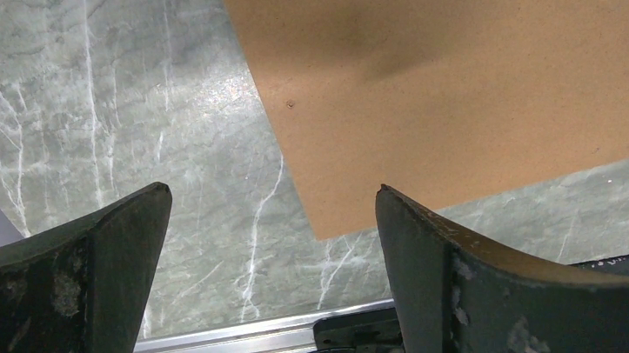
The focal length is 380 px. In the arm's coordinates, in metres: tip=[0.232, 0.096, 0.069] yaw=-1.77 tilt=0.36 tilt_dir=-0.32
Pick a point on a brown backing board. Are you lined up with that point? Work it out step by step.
Brown backing board: at (449, 52)
Spot straight below the gripper: (270, 119)
Error right in the picture ≈ 0.092 m
Error up in the picture ≈ 0.037 m
Picture right, in the arm's axes = (cos(yaw), sin(yaw)) = (cos(-1.77), sin(-1.77)) = (-0.198, -0.980)
Picture up, in the arm's axes = (-sin(yaw), cos(yaw)) = (0.980, -0.198)
Move = error right * picture right + error up * picture up = 0.092 * (-0.198, -0.980) + 0.037 * (0.980, -0.198) = (0.018, -0.097) m
Target = tip + move = (0.232, 0.096) + (0.018, -0.097) = (0.250, -0.001) m
Distance to move = sqrt(0.018^2 + (-0.097)^2) = 0.099 m
Lined up (within 0.02 m)? 0.099 >= 0.02, so no
